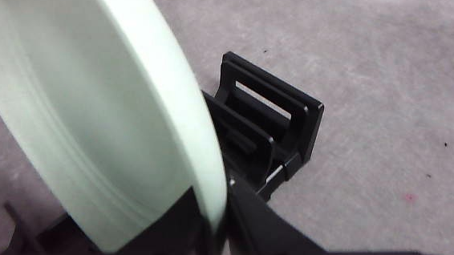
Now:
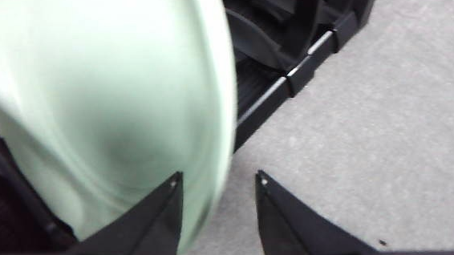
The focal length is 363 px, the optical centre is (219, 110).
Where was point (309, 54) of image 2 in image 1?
[267, 182]
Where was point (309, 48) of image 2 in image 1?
[266, 177]
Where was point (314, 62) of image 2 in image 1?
[271, 187]
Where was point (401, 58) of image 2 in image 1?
[333, 189]
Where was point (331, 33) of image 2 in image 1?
[283, 167]
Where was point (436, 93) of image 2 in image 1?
[358, 218]
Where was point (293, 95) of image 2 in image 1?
hidden
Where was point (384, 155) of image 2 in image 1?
out of view
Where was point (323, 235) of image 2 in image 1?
on the gripper
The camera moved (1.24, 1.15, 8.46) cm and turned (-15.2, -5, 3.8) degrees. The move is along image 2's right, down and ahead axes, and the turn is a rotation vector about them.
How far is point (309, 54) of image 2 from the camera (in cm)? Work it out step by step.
Match in image 1: (267, 182)
Lens distortion: small
Without the rotation = (267, 182) rotated by (15.2, 5, -3.8) degrees = (300, 81)
Disparity in y = 81 − 54 = 27 px
Pixels from centre = 81 − 110 = -29 px
Depth = (focal length × move down − pixels from centre × move ahead) ÷ disparity = (363 × 1.15 − (-29) × 8.46) ÷ 27 = (417.45 − (-245.34)) ÷ 27 = 662.79 ÷ 27 = 24.5 cm
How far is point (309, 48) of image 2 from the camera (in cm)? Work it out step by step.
Match in image 1: (266, 177)
Lens distortion: small
Without the rotation = (266, 177) rotated by (15.2, 5, -3.8) degrees = (299, 76)
Disparity in y = 76 − 48 = 28 px
Pixels from centre = 76 − 110 = -34 px
Depth = (focal length × move down − pixels from centre × move ahead) ÷ disparity = (363 × 1.15 − (-34) × 8.46) ÷ 28 = (417.45 − (-287.64)) ÷ 28 = 705.09 ÷ 28 = 25.2 cm
